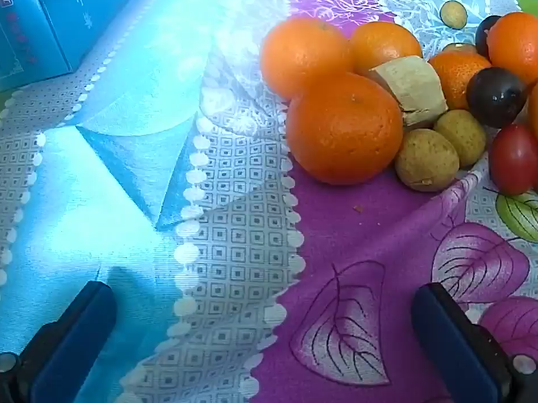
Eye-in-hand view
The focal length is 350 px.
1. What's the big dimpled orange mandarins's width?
43 millimetres.
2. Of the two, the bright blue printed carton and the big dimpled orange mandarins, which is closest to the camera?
The big dimpled orange mandarins.
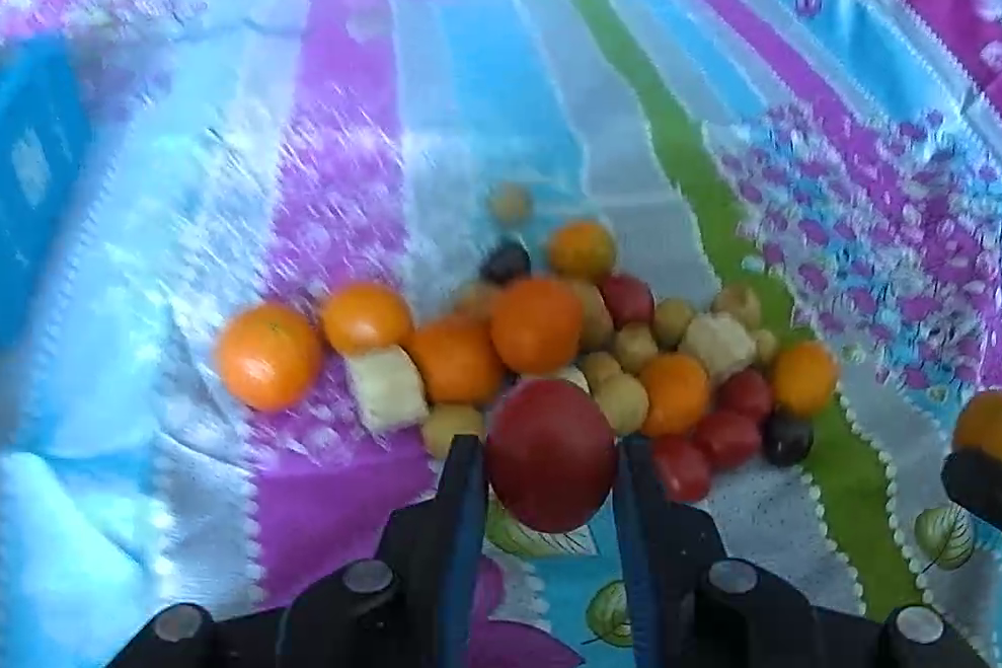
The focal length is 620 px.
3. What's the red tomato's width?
24 millimetres.
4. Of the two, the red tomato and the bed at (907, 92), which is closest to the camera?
The red tomato.
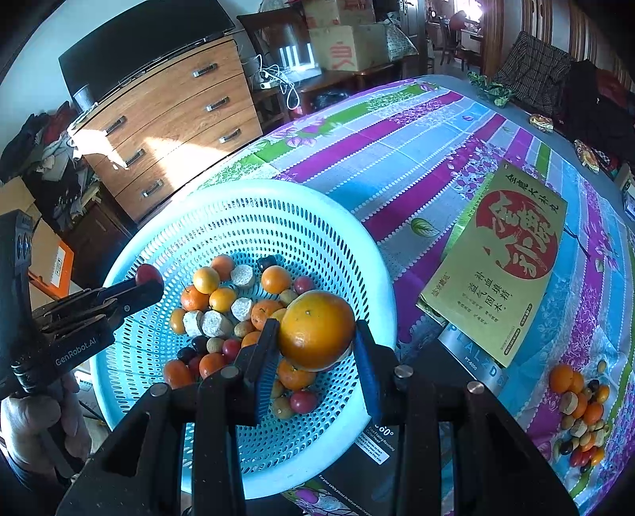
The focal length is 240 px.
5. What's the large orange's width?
34 millimetres.
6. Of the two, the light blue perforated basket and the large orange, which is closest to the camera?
The large orange.
